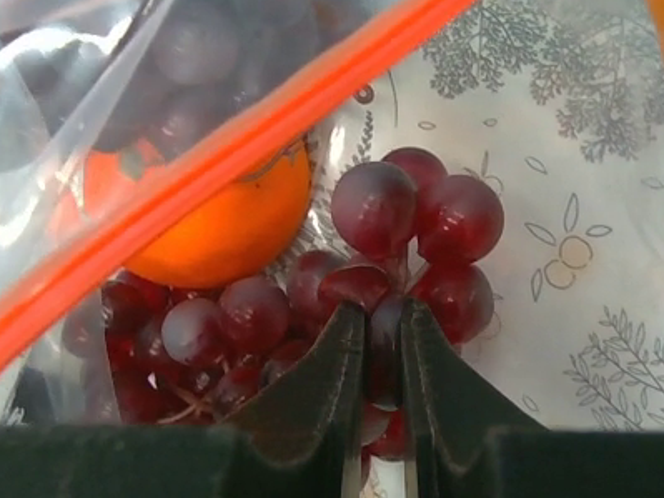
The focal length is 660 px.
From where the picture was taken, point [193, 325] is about 19 cm away.
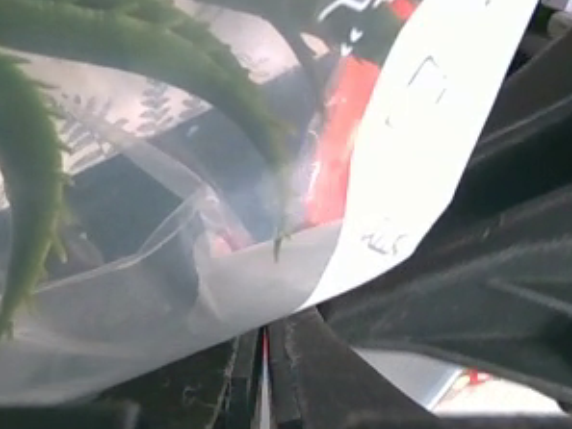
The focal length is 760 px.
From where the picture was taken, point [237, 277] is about 10 cm away.
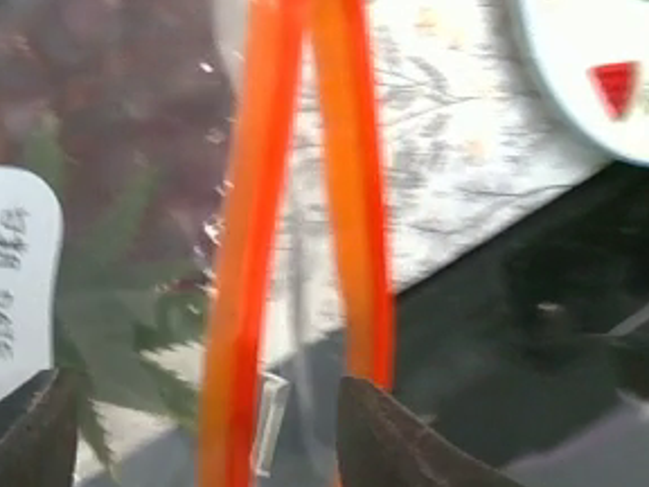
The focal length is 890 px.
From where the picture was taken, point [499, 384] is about 49 cm away.
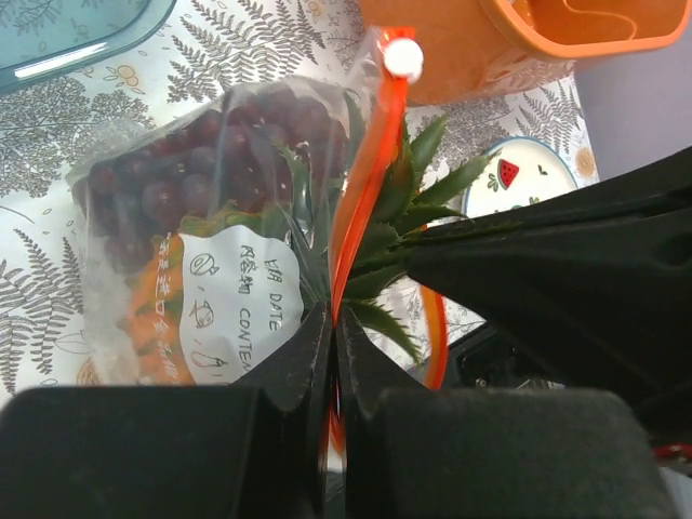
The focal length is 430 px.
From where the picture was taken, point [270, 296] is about 15 cm away.
